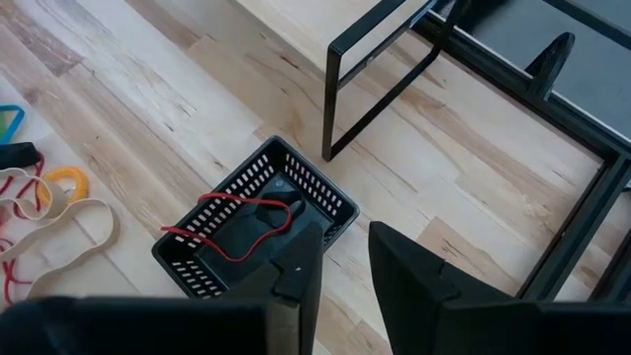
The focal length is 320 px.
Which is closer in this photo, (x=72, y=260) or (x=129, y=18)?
(x=72, y=260)

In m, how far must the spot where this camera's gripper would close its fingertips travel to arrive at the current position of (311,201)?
0.23

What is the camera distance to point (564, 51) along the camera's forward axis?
0.36m

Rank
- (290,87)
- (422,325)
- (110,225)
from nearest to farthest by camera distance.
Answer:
(422,325), (110,225), (290,87)

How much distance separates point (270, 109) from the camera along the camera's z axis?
0.38 meters

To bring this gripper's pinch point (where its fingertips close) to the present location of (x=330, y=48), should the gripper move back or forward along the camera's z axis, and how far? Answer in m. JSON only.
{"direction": "forward", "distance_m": 0.084}

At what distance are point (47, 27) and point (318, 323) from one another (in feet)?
1.66

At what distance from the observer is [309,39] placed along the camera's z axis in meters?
0.23

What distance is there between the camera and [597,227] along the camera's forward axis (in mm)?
320

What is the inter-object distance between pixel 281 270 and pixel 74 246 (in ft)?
1.18

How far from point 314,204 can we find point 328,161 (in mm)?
53

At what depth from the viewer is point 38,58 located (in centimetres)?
40.3

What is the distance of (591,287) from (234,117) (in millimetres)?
421

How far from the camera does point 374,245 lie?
96mm

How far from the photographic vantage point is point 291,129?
0.37 meters

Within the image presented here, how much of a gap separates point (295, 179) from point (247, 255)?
0.09 meters

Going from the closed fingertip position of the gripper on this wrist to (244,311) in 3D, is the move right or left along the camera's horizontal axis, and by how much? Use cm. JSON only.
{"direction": "left", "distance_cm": 1.8}

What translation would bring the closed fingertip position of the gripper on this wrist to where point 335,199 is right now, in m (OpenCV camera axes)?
(0.008, 0.001, 0.195)

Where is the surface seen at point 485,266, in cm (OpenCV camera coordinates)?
(17.4, 9.0, 32.7)

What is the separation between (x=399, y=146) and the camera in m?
0.37

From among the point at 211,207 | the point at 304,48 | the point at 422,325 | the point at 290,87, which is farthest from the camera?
the point at 290,87

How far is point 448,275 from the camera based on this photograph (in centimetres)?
6.6

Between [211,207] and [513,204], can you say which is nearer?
[211,207]

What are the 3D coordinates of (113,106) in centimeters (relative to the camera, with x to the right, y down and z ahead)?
(-24.3, -8.7, 38.2)

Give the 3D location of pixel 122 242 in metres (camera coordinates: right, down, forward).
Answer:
(-0.202, 0.066, 0.332)

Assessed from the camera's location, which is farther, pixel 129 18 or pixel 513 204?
pixel 129 18

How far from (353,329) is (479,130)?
26.5cm
